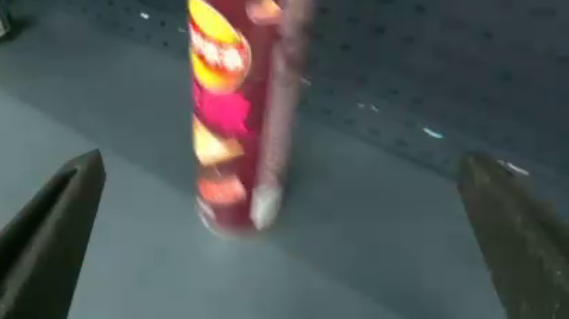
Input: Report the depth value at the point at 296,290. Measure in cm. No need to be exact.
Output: Maybe 32 centimetres.
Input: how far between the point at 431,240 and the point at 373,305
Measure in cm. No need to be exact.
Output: 8 centimetres
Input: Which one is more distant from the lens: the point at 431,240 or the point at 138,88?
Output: That's the point at 138,88.
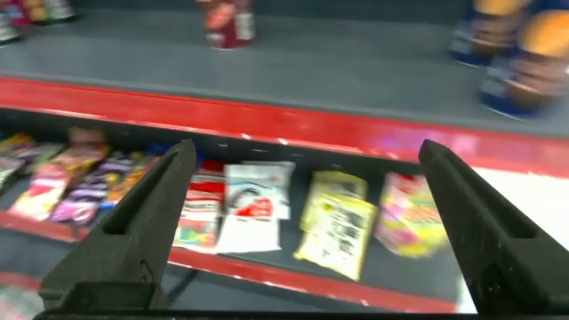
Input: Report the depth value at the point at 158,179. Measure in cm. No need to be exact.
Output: Maybe 10 centimetres.
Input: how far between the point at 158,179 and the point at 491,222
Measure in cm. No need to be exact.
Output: 10 centimetres
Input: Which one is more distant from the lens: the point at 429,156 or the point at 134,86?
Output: That's the point at 134,86.
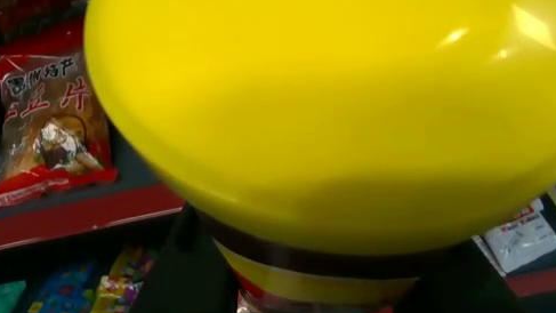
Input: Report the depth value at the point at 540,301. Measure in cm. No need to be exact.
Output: Maybe 99 centimetres.
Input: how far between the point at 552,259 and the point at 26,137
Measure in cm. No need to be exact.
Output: 90 centimetres
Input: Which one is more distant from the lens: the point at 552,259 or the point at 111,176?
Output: That's the point at 552,259.
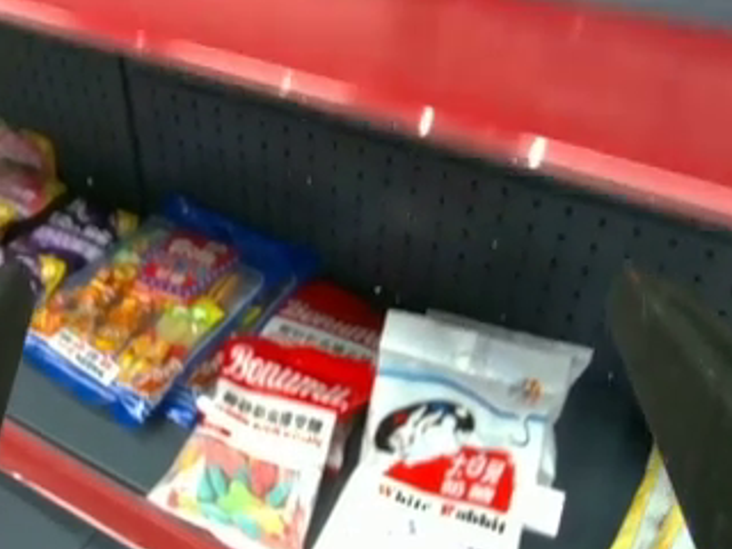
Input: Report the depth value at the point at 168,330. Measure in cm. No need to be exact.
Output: Maybe 62 centimetres.
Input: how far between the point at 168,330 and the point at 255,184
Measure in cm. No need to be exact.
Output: 17 centimetres
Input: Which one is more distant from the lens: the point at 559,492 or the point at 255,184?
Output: That's the point at 255,184.
